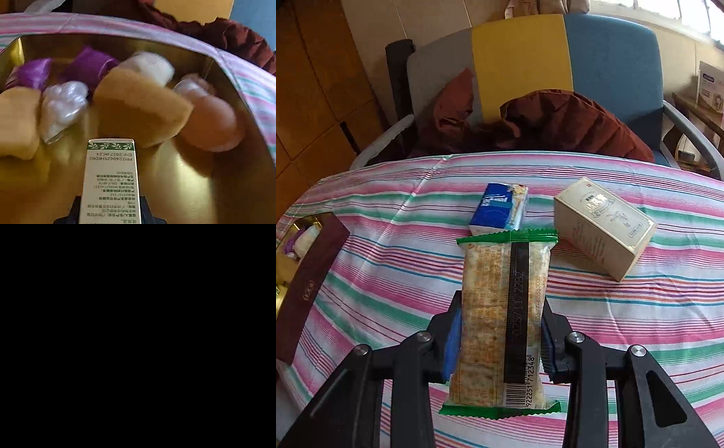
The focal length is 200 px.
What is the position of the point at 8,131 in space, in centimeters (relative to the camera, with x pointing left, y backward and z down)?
(9.9, -13.0, 1.1)

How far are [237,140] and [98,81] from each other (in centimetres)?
15.2

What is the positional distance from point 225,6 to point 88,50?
936mm

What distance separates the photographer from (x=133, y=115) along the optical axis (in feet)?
0.50

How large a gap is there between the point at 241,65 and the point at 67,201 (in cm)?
47.8

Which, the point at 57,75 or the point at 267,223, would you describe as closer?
the point at 267,223

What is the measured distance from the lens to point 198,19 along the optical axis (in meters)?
0.89

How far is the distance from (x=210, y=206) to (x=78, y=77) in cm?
18.3

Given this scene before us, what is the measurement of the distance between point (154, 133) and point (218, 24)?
2.053 ft

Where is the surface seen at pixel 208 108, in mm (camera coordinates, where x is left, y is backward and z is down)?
(-71, -192, -6)

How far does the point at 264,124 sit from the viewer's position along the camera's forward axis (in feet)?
0.93

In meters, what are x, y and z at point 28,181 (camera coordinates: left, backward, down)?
(0.090, -0.139, 0.055)

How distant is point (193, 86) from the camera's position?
8.68 inches

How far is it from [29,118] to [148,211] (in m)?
0.11

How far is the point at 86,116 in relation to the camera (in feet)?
0.66

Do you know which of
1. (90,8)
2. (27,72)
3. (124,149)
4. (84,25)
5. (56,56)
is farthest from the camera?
(90,8)

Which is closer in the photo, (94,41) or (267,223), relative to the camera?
(267,223)

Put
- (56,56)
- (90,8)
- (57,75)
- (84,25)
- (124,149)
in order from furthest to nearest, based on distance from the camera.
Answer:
(90,8) > (84,25) > (56,56) > (57,75) > (124,149)

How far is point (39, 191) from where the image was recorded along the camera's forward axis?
5.36 inches

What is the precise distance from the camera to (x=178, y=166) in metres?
0.18

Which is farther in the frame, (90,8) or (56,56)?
(90,8)

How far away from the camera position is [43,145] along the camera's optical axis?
16.6cm

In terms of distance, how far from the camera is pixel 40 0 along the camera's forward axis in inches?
22.12
